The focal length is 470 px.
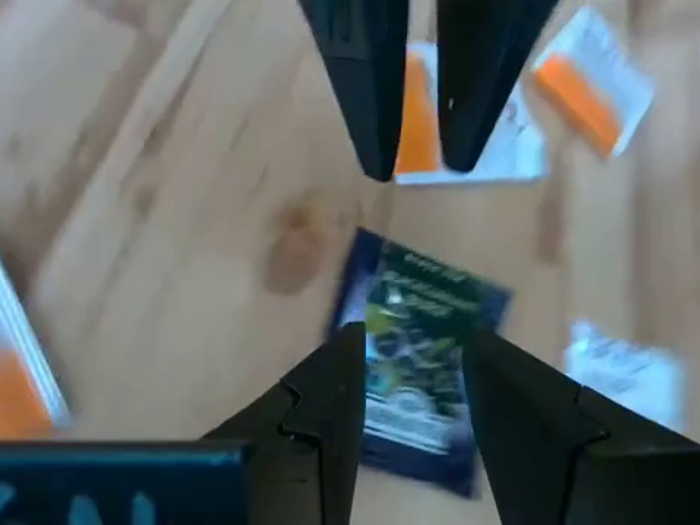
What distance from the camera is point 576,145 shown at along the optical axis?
231 millimetres

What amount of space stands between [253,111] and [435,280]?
0.090 m

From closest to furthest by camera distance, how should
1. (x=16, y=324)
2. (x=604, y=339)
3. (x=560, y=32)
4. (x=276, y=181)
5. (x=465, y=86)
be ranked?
(x=16, y=324), (x=465, y=86), (x=276, y=181), (x=604, y=339), (x=560, y=32)

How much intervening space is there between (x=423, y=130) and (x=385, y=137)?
0.072 metres

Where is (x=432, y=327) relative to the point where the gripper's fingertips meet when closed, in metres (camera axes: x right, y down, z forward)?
(0.012, 0.003, 0.058)

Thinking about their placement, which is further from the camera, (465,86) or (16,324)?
(465,86)

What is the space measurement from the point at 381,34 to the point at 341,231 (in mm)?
73

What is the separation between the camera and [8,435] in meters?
0.118

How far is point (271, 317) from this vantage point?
0.152m

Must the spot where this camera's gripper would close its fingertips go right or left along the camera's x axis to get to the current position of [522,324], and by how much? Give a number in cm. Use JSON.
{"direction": "right", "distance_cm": 5.2}

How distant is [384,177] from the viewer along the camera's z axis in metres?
0.136

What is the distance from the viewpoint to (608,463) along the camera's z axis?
0.052 metres

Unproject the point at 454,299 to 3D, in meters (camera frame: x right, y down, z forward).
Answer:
(0.039, 0.014, 0.174)

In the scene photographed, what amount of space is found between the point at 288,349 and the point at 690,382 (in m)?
0.190

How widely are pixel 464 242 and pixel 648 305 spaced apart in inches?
4.06

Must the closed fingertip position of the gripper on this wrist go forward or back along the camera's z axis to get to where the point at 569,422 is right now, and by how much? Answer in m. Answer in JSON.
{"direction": "back", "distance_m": 0.047}

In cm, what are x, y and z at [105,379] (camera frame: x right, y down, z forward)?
(-6.6, 3.2, 13.1)

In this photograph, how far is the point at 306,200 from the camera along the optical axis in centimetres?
16.9

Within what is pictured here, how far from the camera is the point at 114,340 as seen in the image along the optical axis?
0.135 meters

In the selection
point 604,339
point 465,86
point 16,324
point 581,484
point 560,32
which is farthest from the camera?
point 560,32

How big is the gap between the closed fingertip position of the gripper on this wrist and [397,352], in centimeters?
5.1

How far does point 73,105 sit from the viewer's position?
15.1 centimetres

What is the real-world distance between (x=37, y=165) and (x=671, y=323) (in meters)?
0.263

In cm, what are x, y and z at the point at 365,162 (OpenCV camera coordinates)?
(0.5, -2.9, 13.8)

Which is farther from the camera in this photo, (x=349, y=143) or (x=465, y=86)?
(x=349, y=143)

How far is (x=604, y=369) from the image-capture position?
0.613ft

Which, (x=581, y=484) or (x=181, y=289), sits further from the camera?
(x=181, y=289)
